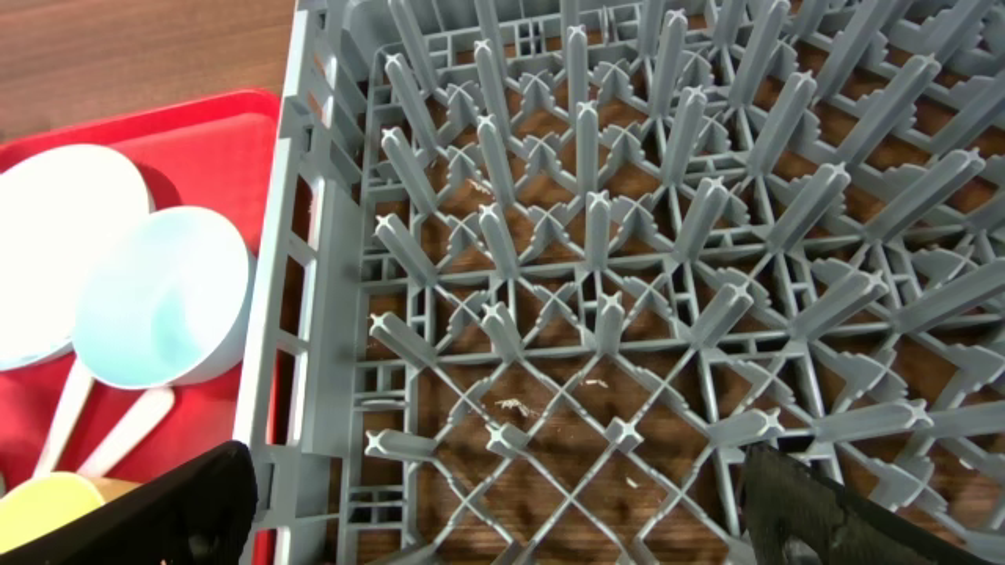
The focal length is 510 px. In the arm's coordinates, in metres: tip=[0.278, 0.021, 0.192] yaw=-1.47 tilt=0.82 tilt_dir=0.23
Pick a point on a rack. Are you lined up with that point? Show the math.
Rack: pixel (597, 236)
Going straight down, the gripper lands at: (549, 480)
Gap right in the picture ≈ 0.031 m
Gap up in the picture ≈ 0.119 m
Picture right, in the arm's axes = (cos(yaw), sin(yaw)) = (cos(-1.47), sin(-1.47)) = (0.101, -0.995)
Picture up, in the arm's axes = (-sin(yaw), cos(yaw)) = (0.995, 0.101)
Move = gap right × picture right + gap up × picture up = 0.031 × (0.101, -0.995) + 0.119 × (0.995, 0.101) = (0.122, -0.019) m
Target = tip + move = (0.278, 0.021) + (0.122, -0.019) = (0.400, 0.002) m
Length of the move = √(0.122² + (-0.019)²) = 0.123 m
Lined up (within 0.02 m)? 0.123 ≥ 0.02, so no
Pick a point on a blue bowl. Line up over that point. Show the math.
Blue bowl: pixel (157, 298)
Going straight down, the gripper lands at: (549, 480)
Gap right in the picture ≈ -0.271 m
Gap up in the picture ≈ 0.116 m
Picture right, in the arm's axes = (cos(yaw), sin(yaw)) = (cos(-1.47), sin(-1.47)) = (0.101, -0.995)
Picture up, in the arm's axes = (-sin(yaw), cos(yaw)) = (0.995, 0.101)
Move = gap right × picture right + gap up × picture up = -0.271 × (0.101, -0.995) + 0.116 × (0.995, 0.101) = (0.088, 0.281) m
Target = tip + move = (0.278, 0.021) + (0.088, 0.281) = (0.366, 0.302) m
Length of the move = √(0.088² + 0.281²) = 0.294 m
Lined up already (within 0.02 m)? 0.294 ≥ 0.02, so no
